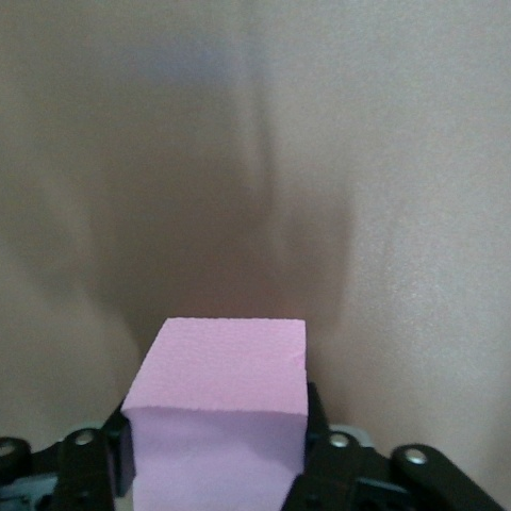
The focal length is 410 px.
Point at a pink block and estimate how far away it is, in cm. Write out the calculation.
Location: (216, 404)
Edges: (125, 414), (306, 414)
Apparent size = 306 - 125 = 181 px
Physical size ≈ 5.3 cm
Distance from the camera = focal length × physical size / apparent size = 410 × 5.3 / 181 = 12.0 cm
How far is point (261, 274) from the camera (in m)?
0.166
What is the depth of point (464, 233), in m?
0.154
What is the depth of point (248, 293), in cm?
16.9
